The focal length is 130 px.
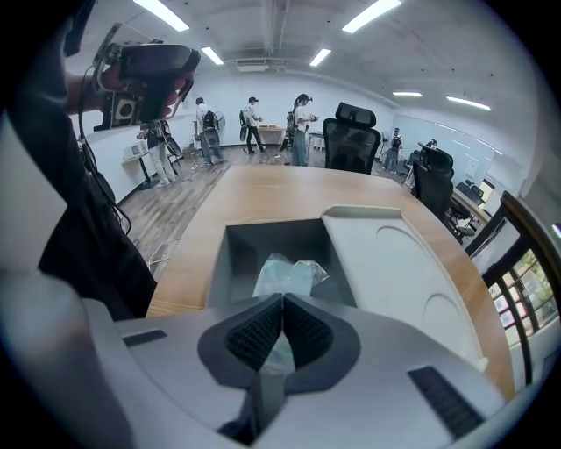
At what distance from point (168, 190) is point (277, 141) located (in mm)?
3752

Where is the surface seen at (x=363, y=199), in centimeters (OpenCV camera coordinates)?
(24.4, -8.2, 35.9)

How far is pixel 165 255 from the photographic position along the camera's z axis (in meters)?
1.003

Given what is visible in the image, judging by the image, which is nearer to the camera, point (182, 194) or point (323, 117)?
point (182, 194)

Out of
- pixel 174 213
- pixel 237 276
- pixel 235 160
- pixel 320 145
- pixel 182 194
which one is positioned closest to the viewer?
pixel 237 276

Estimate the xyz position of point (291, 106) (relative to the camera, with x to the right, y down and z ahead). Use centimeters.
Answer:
(31.2, -405.5, 356.3)

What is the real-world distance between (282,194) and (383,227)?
252 mm

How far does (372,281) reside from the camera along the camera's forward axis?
10.1 centimetres

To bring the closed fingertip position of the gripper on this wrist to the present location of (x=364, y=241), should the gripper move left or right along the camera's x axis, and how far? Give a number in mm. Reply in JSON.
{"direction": "right", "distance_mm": 99}

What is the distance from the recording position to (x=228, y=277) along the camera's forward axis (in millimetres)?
151

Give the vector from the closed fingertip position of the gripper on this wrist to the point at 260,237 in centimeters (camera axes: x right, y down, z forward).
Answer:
(-2.1, -3.9, 6.5)

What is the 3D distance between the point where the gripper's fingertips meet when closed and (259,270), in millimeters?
71

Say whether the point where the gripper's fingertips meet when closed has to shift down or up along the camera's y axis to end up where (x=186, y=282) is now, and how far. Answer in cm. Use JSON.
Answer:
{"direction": "down", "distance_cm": 2.7}

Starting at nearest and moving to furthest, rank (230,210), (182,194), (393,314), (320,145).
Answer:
(393,314)
(230,210)
(182,194)
(320,145)

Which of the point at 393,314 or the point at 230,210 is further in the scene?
the point at 230,210

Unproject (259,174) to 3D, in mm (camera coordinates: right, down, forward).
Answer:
(-79, -186, 446)

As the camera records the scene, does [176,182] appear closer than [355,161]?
No

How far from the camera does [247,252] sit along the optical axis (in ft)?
0.607

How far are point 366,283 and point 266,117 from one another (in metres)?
5.287

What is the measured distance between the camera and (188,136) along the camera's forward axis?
3.332m

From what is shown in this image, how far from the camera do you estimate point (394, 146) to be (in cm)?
349.6

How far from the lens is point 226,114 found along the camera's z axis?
139.49 inches

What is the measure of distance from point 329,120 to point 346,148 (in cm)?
26.6

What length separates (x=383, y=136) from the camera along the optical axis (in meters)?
4.084

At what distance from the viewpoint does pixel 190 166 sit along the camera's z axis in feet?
9.182

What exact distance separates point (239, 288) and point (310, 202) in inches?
9.95

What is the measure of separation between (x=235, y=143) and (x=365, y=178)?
507.0cm
